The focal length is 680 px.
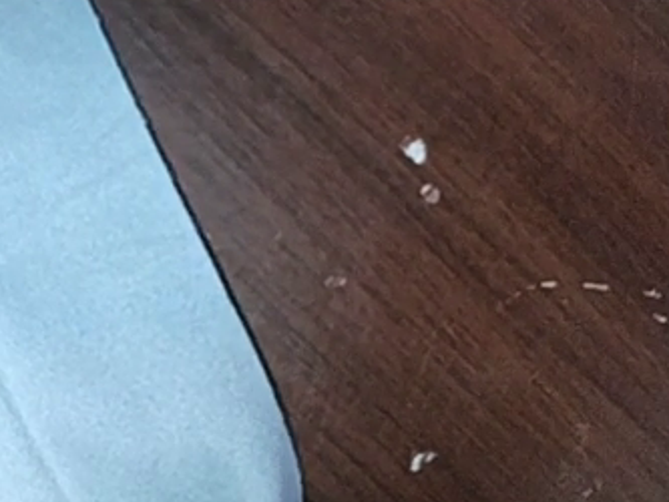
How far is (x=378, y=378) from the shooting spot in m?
0.096

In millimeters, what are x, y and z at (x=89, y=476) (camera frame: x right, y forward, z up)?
(-37, 97, -35)

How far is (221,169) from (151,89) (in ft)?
0.051

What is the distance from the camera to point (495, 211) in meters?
0.094

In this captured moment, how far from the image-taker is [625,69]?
9.2 centimetres

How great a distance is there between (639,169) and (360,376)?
5.0cm

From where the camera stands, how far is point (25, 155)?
0.093 m

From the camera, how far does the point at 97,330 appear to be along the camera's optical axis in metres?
0.095

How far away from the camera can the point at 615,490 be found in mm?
97

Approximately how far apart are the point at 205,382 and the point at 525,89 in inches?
2.43

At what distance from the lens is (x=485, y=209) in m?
0.094

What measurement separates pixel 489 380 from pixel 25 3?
0.292ft

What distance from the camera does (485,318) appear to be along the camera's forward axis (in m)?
0.095

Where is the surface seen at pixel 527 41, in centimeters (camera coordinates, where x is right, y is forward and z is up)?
(2.8, 9.2, 2.9)

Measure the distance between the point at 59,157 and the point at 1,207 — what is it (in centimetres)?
1.2

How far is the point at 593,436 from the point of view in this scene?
9.7 cm

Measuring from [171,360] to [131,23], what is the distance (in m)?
0.049

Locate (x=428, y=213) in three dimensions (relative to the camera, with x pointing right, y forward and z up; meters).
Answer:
(0.013, 0.094, 0.005)
